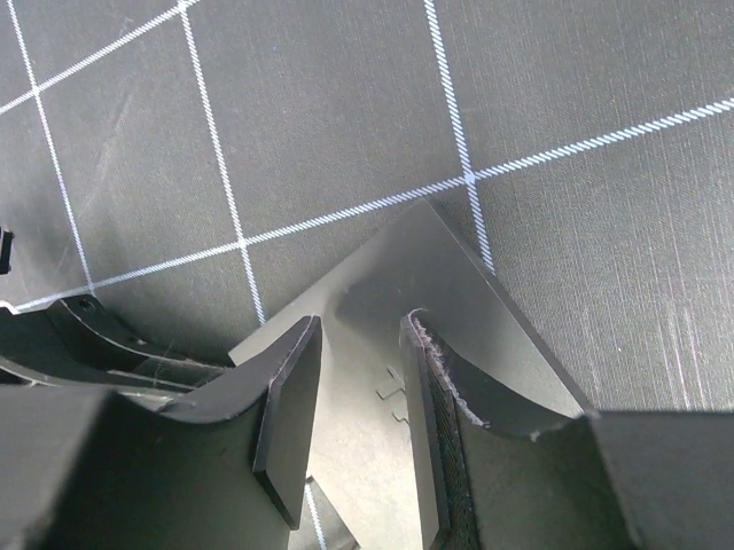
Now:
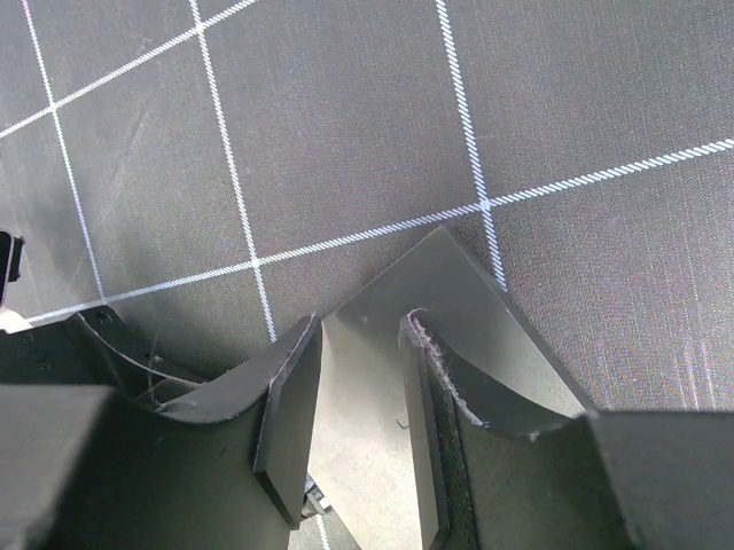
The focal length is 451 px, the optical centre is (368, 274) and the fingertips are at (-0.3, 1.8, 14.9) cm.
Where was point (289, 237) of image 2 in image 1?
[275, 216]
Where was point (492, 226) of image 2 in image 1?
[477, 199]
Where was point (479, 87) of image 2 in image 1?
[462, 59]
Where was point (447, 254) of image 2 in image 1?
[434, 233]
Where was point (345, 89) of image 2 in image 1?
[329, 65]
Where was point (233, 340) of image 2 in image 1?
[221, 321]
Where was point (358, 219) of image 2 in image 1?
[344, 196]
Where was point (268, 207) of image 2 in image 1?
[254, 187]
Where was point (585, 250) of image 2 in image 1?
[569, 221]
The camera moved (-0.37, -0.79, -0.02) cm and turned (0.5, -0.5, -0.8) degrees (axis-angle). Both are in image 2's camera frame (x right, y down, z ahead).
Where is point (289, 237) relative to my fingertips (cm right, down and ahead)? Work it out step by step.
In image 1: (275, 216)
Lens distortion: small
With the camera's turn undone = (275, 216) rotated by (-0.5, 0.5, 0.8) degrees = (280, 219)
Shift in y = 219 - 237 = -18 px
Pixels from centre = 219 - 274 = -55 px
Depth = (focal length * move down - pixels from centre * move ahead) / shift = (451 * (-0.79) - (-55) * (-0.02)) / (-18) = (-356.29 - 1.1) / (-18) = -357.39 / (-18) = 19.9 cm
Right of the camera = (x - centre x) * depth / focal length = (289 - 368) * 19.9 / 451 = -3.5 cm
Down from the camera = (y - centre y) * depth / focal length = (237 - 274) * 19.9 / 451 = -1.6 cm
From the fingertips = (right, down, depth) - fingertips = (-3.5, -1.6, 19.9) - (-0.3, 1.8, 14.9) = (-3.2, -3.4, 5.0) cm
Is that point where the fingertips would close? no
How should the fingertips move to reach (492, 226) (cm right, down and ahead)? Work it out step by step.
In image 1: (477, 199)
Lens distortion: small
With the camera's turn undone = (477, 199) rotated by (-0.5, 0.5, 0.8) degrees = (482, 204)
Shift in y = 204 - 226 = -22 px
Pixels from centre = 204 - 274 = -70 px
Depth = (focal length * move down - pixels from centre * move ahead) / shift = (451 * (-0.79) - (-70) * (-0.02)) / (-22) = (-356.29 - 1.4) / (-22) = -357.69 / (-22) = 16.3 cm
Right of the camera = (x - centre x) * depth / focal length = (492 - 368) * 16.3 / 451 = 4.5 cm
Down from the camera = (y - centre y) * depth / focal length = (226 - 274) * 16.3 / 451 = -1.7 cm
From the fingertips = (right, down, depth) - fingertips = (4.5, -1.7, 16.3) - (-0.3, 1.8, 14.9) = (4.8, -3.5, 1.4) cm
Is that point where the fingertips would close? no
